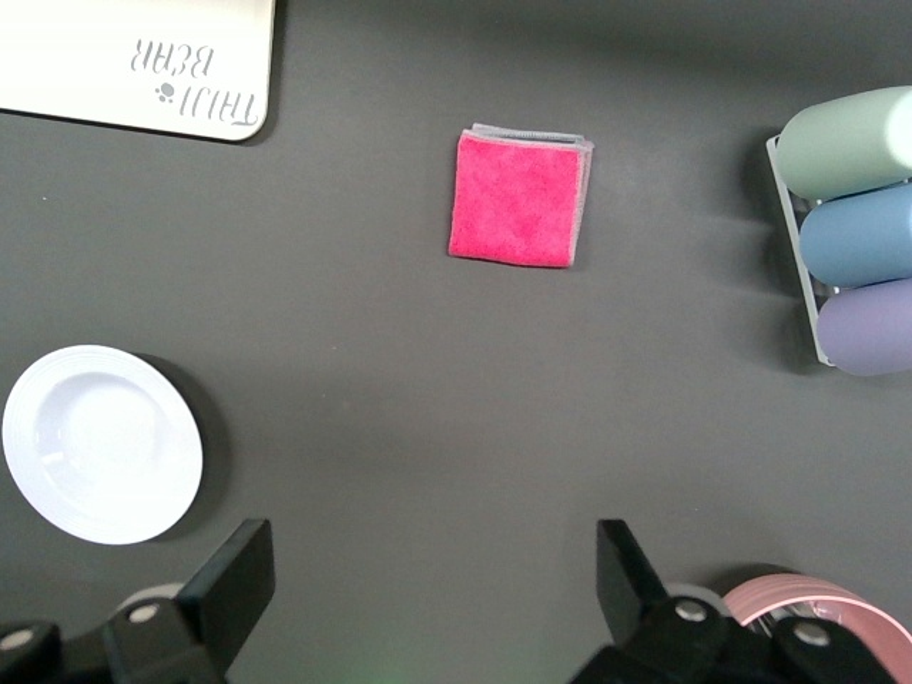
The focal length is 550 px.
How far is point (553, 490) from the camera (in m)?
0.578
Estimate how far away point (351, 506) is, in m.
0.599
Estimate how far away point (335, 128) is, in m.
0.535
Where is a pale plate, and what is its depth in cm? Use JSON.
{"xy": [100, 445], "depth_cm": 60.4}
